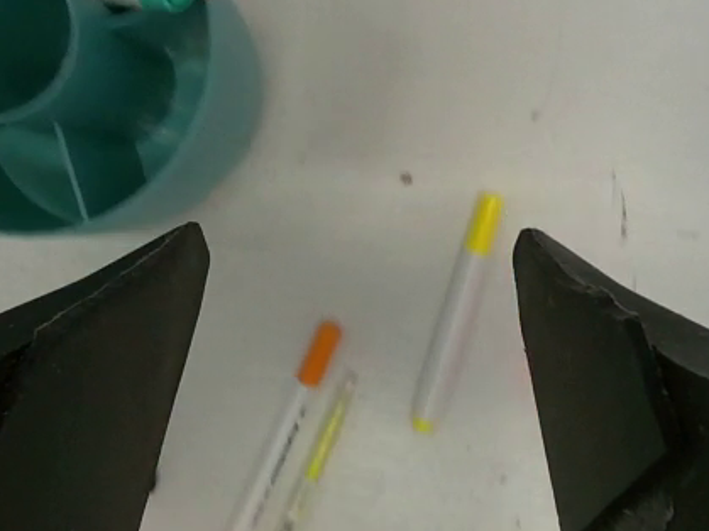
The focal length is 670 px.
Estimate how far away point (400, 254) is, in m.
0.343
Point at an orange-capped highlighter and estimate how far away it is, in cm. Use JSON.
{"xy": [327, 337], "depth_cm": 33.6}
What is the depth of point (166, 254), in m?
0.126
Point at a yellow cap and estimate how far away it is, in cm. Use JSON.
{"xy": [489, 203], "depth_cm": 33.7}
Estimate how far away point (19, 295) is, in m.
0.356
